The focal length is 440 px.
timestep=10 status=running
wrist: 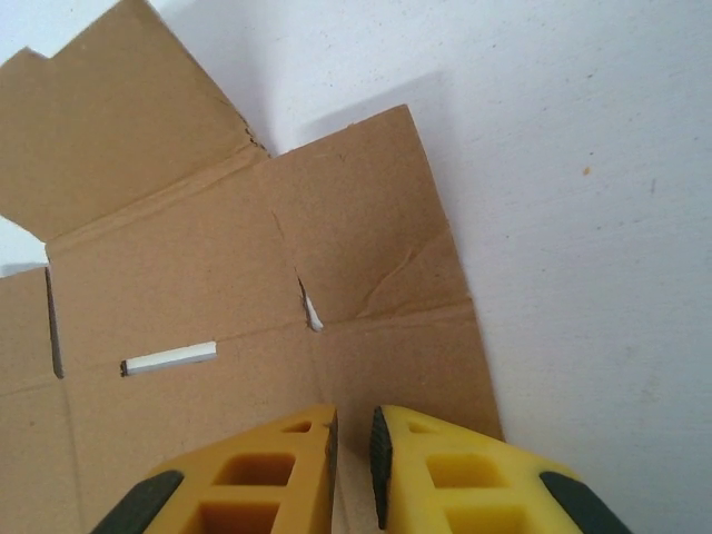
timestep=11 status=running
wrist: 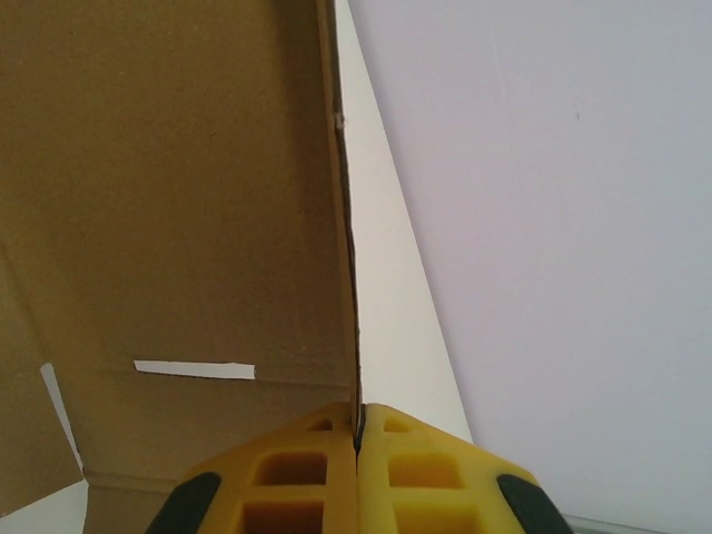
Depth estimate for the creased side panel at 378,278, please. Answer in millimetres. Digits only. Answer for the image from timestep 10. 94
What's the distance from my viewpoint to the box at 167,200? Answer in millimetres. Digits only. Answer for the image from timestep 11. 129
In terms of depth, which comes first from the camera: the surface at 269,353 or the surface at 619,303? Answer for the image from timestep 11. surface at 269,353
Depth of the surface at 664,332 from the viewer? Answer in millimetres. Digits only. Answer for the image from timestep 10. 71
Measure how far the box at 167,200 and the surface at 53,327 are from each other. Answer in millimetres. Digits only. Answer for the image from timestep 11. 60
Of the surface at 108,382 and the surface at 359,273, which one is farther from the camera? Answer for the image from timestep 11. surface at 359,273
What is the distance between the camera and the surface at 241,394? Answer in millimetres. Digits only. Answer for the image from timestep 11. 148
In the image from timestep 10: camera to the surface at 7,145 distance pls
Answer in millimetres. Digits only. 124
